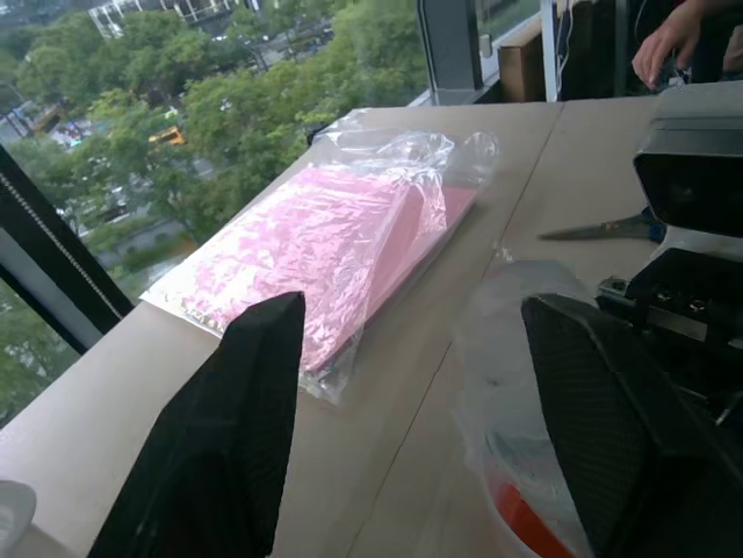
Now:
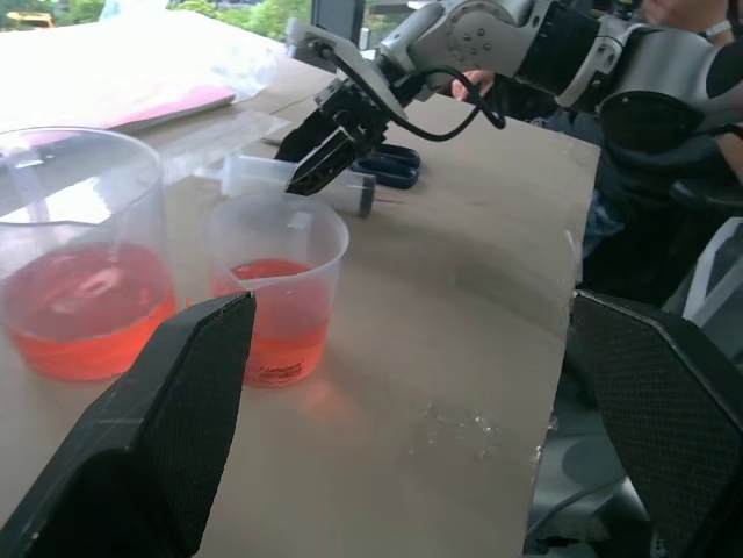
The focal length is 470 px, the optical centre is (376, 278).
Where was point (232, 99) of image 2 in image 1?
[475, 198]
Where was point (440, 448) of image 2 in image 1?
out of view
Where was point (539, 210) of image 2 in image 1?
out of view
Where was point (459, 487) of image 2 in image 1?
out of view
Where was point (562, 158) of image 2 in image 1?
out of view
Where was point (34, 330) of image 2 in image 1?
out of view
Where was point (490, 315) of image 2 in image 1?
out of view
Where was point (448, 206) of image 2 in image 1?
out of view
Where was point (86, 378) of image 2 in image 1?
out of view
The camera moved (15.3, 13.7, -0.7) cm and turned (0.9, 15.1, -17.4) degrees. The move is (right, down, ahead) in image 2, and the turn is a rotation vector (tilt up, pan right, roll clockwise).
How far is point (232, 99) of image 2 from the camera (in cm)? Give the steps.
Same point in image 1: (475, 198)
Lens distortion: small
With the camera's turn undone = (475, 198) rotated by (-0.9, -15.1, 17.4) degrees = (369, 221)
Parallax in x = 369 - 232 = 137 px
Pixels from centre = 369 - 376 = -7 px
Depth = (focal length * move right - pixels from centre * move ahead) / parallax = (470 * 15.3 - (-7) * (-0.7)) / 137 = (7191 - 4.9) / 137 = 7186.1 / 137 = 52.5 cm
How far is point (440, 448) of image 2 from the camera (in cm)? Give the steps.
Same point in image 1: out of view, so can't triangulate
Estimated depth ~ 24.2 cm
